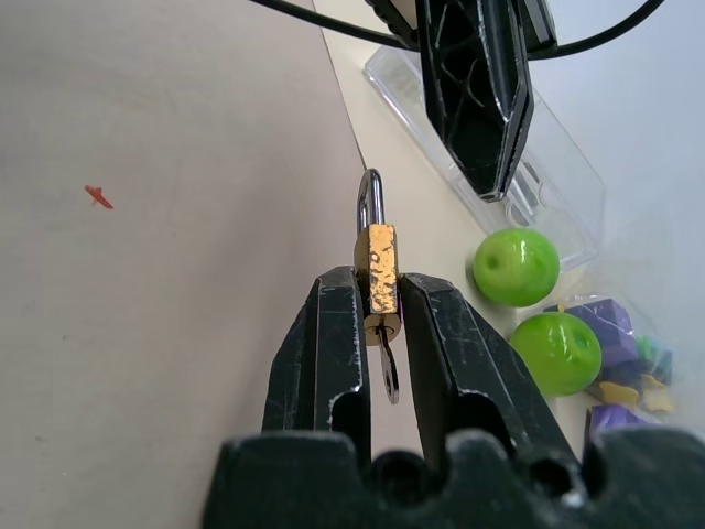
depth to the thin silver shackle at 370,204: 11.3 cm
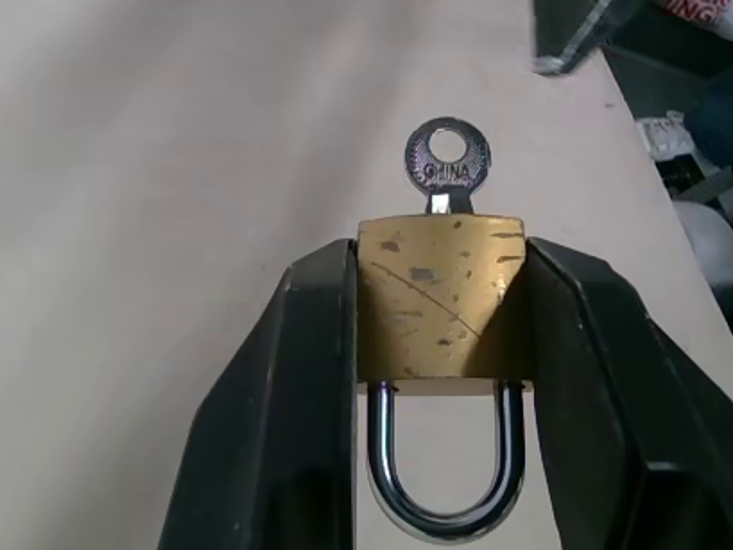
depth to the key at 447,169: 9.7 cm
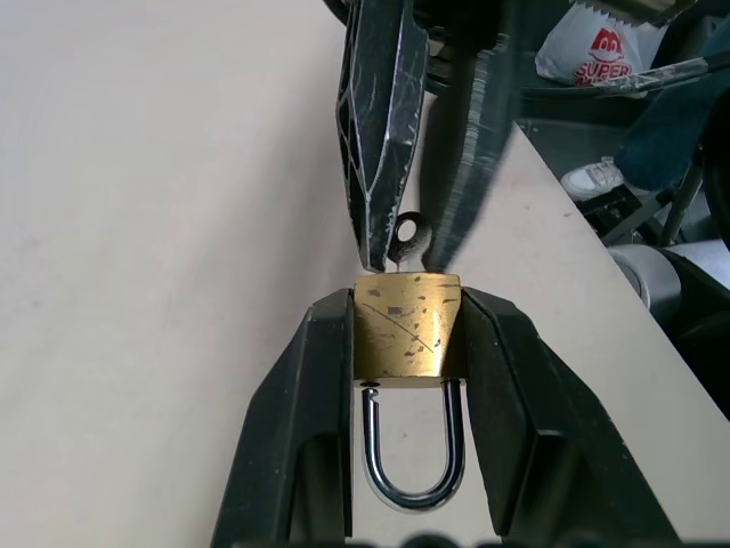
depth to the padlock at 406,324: 9.3 cm
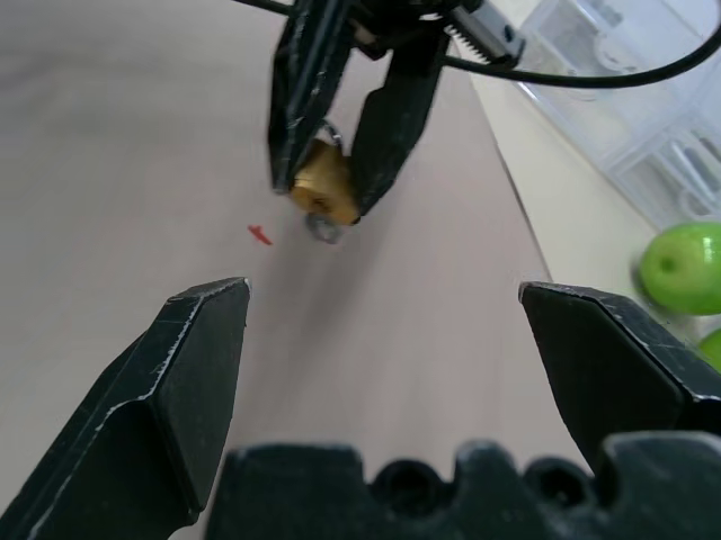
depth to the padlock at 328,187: 13.3 cm
